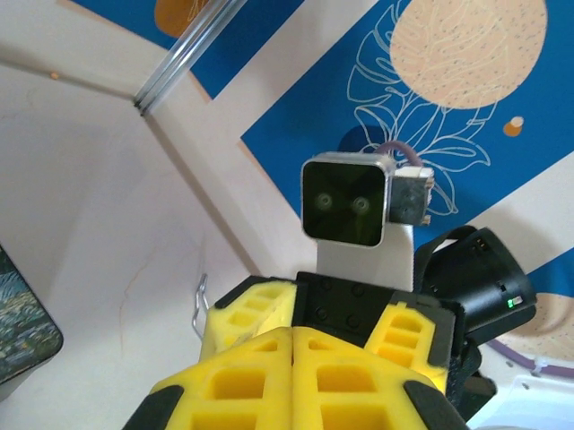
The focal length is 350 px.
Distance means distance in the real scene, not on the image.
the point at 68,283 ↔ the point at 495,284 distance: 42.2 centimetres.
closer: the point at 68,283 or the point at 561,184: The point at 68,283.
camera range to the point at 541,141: 57.3 centimetres.
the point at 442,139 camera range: 62.7 centimetres.
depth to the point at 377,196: 16.3 centimetres.
